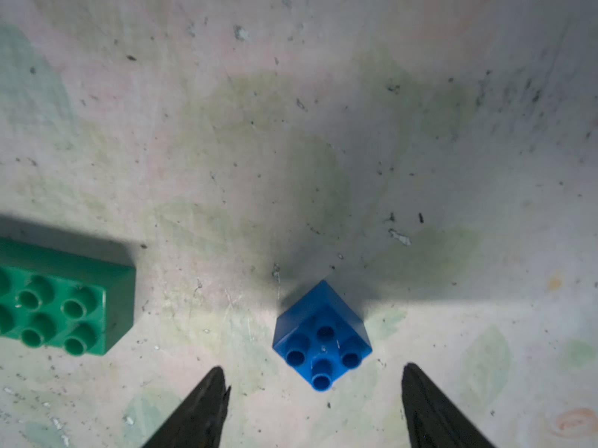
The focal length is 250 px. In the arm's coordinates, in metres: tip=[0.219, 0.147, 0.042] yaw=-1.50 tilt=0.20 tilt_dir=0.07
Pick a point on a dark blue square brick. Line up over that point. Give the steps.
Dark blue square brick: pixel (322, 341)
Where the gripper would land: (309, 350)
Gap right in the picture ≈ 0.005 m
Gap up in the picture ≈ 0.004 m
Picture right, in the arm's axes = (cos(yaw), sin(yaw)) = (cos(-1.50), sin(-1.50)) = (0.071, -0.997)
Picture up, in the arm's axes = (-sin(yaw), cos(yaw)) = (0.997, 0.071)
Move = gap right × picture right + gap up × picture up = 0.005 × (0.071, -0.997) + 0.004 × (0.997, 0.071) = (0.004, -0.005) m
Target = tip + move = (0.219, 0.147) + (0.004, -0.005) = (0.223, 0.142) m
Length of the move = √(0.004² + (-0.005)²) = 0.006 m
Lined up before moving (within 0.02 m)? 0.006 < 0.02, so yes
